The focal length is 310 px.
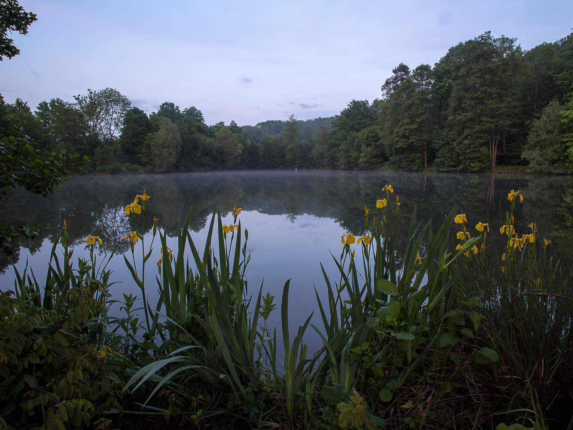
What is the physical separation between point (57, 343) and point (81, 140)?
3498 centimetres

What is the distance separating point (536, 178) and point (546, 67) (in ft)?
48.4

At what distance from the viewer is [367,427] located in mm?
1030

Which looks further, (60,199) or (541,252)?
(60,199)

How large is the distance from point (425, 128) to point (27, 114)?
35.3m

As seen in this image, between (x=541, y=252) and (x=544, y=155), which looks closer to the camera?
(x=541, y=252)

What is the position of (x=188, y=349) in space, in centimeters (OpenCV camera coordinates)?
(-45, 62, 141)

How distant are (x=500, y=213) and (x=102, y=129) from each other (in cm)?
3626

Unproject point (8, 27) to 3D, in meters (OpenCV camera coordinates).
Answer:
(-2.17, -1.47, 2.34)

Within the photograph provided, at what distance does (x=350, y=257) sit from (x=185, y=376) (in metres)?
0.91

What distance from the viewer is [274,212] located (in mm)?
7769

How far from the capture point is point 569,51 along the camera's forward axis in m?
22.2

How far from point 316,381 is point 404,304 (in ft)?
1.82

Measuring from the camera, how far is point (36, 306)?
1.47 metres

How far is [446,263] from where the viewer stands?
4.15 feet

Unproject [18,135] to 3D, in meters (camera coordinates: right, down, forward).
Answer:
(-1.71, -0.51, 1.92)

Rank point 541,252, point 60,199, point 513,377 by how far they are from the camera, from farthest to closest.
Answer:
point 60,199 > point 541,252 > point 513,377

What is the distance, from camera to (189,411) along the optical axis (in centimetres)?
115

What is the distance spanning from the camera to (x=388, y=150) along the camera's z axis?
110ft

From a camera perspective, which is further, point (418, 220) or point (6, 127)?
point (6, 127)

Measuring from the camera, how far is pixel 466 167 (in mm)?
25444

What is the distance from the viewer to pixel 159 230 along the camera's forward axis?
1455 millimetres

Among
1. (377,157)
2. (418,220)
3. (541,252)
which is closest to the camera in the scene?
(541,252)
